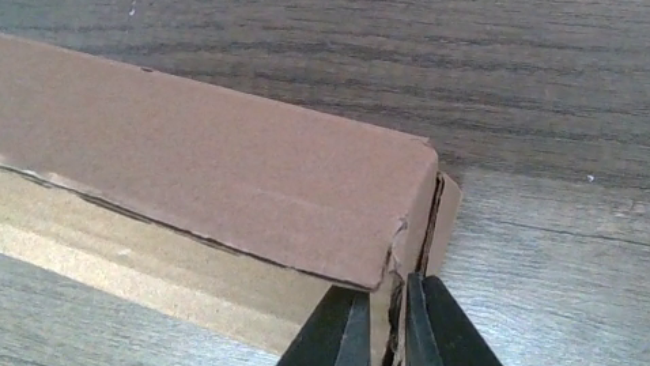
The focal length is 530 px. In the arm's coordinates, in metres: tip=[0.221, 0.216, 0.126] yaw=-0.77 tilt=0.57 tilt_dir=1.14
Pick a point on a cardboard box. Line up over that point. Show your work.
Cardboard box: at (210, 204)
Spot straight below the gripper: (386, 308)
Gap right in the image ~ -0.029 m
Gap up in the image ~ 0.018 m
Image right, in the arm's axes = (cos(yaw), sin(yaw)) = (cos(-0.77), sin(-0.77)) = (0.718, -0.696)
Image up, in the arm's axes = (-sin(yaw), cos(yaw)) = (0.696, 0.718)
Move = gap right * image right + gap up * image up = -0.029 * (0.718, -0.696) + 0.018 * (0.696, 0.718) = (-0.008, 0.033) m
Target = tip + move = (0.221, 0.216) + (-0.008, 0.033) = (0.213, 0.249) m
Distance to move = sqrt((-0.008)**2 + 0.033**2) = 0.034 m
Lined up before the move (within 0.02 m)? 0.034 >= 0.02, so no
